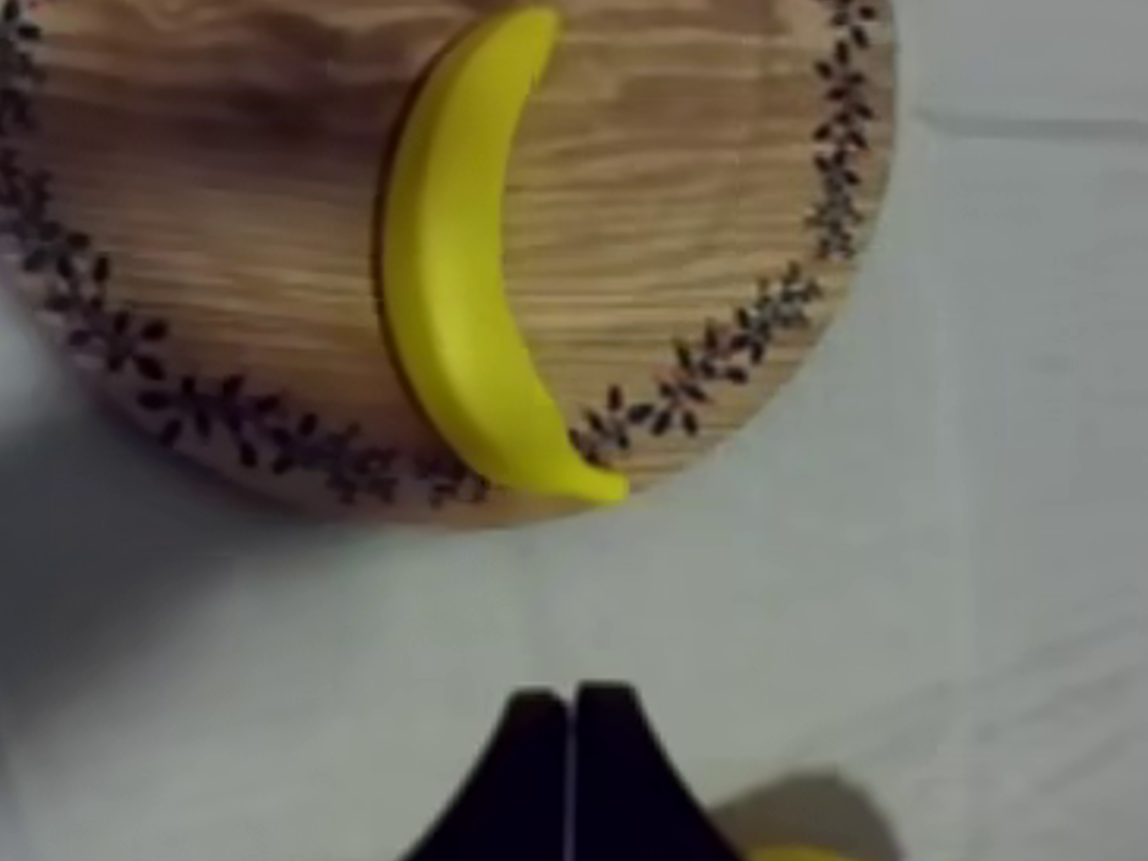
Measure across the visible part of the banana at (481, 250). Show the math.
Actual span: about 12.6 cm
Edge pixels: (451, 41), (517, 492)
Apparent span = sqrt((517 - 451)^2 + (492 - 41)^2) = 456 px
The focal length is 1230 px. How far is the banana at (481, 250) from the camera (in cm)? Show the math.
Distance = focal length * actual span / apparent span = 1230 * 12.6 / 456 = 34.0 cm
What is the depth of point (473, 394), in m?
0.316
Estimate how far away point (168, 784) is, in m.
0.328
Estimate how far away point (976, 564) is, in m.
0.446
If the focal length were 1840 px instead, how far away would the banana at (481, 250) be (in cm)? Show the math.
Distance = focal length * actual span / apparent span = 1840 * 12.6 / 456 = 50.8 cm
